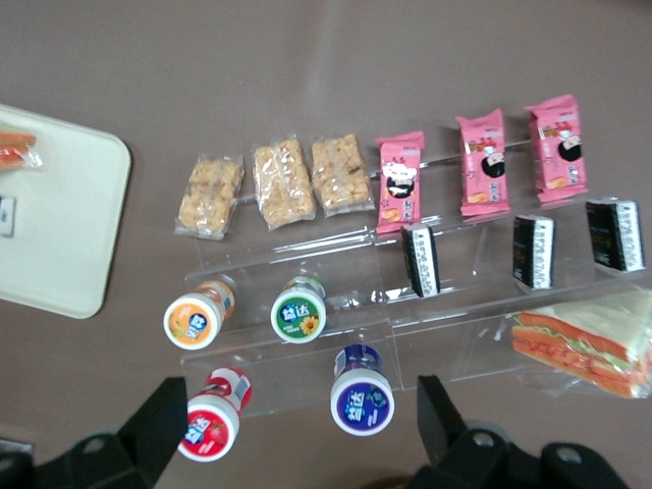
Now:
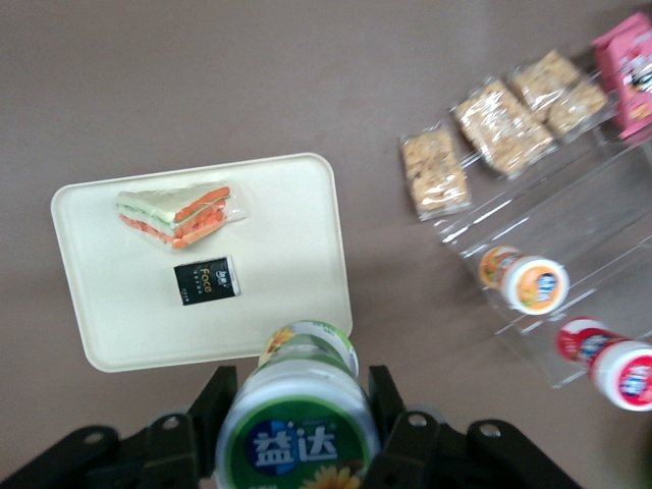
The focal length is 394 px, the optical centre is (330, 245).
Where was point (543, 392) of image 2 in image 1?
[256, 436]
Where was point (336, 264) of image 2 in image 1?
[108, 244]
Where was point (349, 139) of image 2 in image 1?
[158, 138]
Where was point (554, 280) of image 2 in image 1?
[205, 323]
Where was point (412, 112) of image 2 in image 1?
[221, 137]
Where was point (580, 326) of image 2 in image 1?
[219, 373]
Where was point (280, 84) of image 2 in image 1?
[115, 65]
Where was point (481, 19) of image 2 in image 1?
[308, 82]
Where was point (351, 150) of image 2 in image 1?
[157, 149]
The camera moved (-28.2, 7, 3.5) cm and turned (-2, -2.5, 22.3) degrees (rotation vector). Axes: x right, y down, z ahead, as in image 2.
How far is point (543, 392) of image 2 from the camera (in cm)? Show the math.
Match in image 1: (256, 436)
Lens distortion: small
Without the rotation = (256, 436) rotated by (2, 2.5, -22.3) degrees = (348, 429)
Shift in x = 348 − 543 = -195 px
Pixels from centre = 348 − 330 = 18 px
Depth = (focal length × move right − pixels from centre × move ahead) ÷ shift = (394 × (-28.2) − 18 × 3.5) ÷ (-195) = (-11110.8 − 63) ÷ (-195) = -11173.8 ÷ (-195) = 57.3 cm
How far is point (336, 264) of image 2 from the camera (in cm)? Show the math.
Match in image 1: (108, 244)
Lens distortion: small
Without the rotation = (108, 244) rotated by (2, 2.5, -22.3) degrees = (143, 310)
Shift in x = 143 − 336 = -193 px
Pixels from centre = 143 − 330 = -187 px
Depth = (focal length × move right − pixels from centre × move ahead) ÷ shift = (394 × (-28.2) − (-187) × 3.5) ÷ (-193) = (-11110.8 − (-654.5)) ÷ (-193) = -10456.3 ÷ (-193) = 54.2 cm
